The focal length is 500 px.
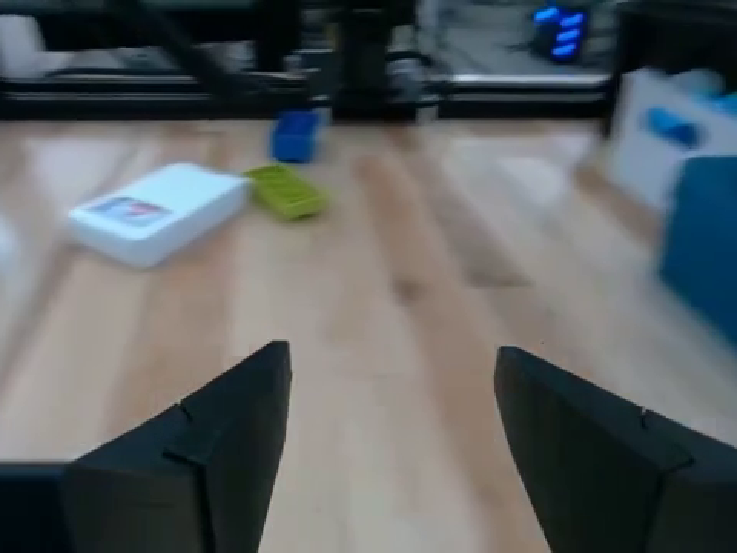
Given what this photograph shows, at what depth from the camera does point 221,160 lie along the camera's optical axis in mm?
407

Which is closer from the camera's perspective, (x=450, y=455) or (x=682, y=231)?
(x=450, y=455)

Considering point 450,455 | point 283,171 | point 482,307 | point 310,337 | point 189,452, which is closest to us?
point 189,452

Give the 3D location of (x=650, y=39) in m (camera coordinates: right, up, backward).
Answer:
(0.241, 0.203, -0.437)

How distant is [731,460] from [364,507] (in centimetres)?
13.4

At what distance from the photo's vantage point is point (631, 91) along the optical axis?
1.277 feet

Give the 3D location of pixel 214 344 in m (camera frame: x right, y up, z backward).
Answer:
(-0.073, -0.032, -0.232)

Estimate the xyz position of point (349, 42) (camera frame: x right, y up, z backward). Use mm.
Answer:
(-19, 224, -477)

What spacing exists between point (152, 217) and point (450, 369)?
189mm

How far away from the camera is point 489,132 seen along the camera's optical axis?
1.652 feet

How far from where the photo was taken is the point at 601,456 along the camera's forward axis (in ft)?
0.23

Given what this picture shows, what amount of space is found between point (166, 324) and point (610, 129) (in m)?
0.46

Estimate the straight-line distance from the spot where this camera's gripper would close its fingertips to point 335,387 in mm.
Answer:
113

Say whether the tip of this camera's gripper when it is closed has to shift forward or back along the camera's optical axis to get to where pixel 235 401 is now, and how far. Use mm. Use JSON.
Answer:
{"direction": "back", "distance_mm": 34}

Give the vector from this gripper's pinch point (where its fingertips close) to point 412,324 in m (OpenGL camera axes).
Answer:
(0.016, -0.006, -0.146)

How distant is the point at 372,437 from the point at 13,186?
0.33m

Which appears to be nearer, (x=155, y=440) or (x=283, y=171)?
(x=155, y=440)

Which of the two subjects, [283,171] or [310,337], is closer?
[310,337]

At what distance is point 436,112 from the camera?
0.52 metres

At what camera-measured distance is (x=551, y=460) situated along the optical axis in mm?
83

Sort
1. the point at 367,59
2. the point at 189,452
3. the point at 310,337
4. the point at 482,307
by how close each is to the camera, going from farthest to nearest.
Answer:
the point at 367,59 → the point at 482,307 → the point at 310,337 → the point at 189,452

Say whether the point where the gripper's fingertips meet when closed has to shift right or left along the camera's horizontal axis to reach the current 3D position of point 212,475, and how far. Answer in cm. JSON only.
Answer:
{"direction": "left", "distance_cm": 2.5}

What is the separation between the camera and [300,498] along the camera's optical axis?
174 mm

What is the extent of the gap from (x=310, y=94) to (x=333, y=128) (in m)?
0.04

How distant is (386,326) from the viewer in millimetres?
253

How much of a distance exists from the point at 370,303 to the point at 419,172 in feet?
0.59

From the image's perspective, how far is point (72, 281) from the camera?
0.26 metres
